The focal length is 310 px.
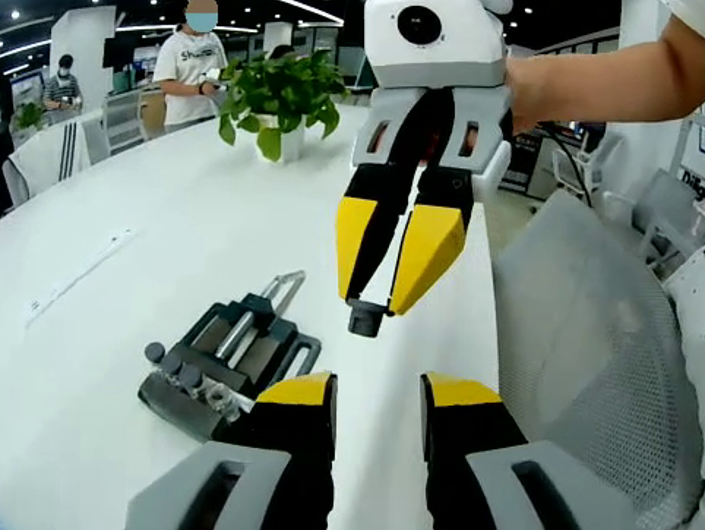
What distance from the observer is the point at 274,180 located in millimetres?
657

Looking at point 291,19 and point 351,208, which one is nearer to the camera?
point 351,208

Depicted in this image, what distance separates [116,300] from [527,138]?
308.1 cm

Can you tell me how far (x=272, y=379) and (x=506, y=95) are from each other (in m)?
0.280

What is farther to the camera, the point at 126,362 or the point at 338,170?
the point at 338,170

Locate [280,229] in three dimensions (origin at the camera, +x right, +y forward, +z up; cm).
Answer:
(-11.7, 49.0, 5.7)

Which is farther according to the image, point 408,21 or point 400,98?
point 400,98

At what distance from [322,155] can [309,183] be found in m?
0.211

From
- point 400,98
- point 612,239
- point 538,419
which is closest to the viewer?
point 400,98

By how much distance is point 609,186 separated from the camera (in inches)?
69.32

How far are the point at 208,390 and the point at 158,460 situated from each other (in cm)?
9.4

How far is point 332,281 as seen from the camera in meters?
0.397

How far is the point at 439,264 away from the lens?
0.413 feet

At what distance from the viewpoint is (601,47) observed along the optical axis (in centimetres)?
253.4

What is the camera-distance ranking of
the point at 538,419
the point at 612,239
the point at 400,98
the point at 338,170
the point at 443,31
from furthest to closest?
the point at 338,170 → the point at 612,239 → the point at 538,419 → the point at 400,98 → the point at 443,31

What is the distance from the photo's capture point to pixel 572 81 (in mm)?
167

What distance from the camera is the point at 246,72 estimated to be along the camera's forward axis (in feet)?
2.001

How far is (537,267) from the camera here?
342 millimetres

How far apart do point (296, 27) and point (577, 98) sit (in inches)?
268.42

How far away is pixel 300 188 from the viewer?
62.9cm

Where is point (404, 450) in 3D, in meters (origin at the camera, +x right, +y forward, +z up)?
(0.041, 0.224, -0.156)

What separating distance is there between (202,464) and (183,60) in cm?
168.3

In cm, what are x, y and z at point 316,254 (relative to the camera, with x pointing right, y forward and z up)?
(-5.1, 44.3, 1.6)
